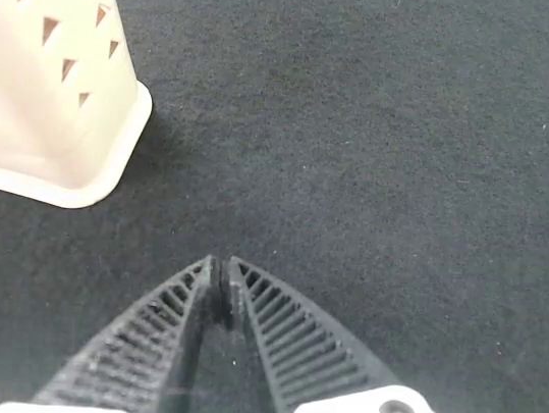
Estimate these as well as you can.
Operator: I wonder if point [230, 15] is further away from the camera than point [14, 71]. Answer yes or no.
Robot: yes
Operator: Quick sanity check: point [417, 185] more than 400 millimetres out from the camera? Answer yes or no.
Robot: no
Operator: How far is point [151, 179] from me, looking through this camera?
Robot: 188 millimetres
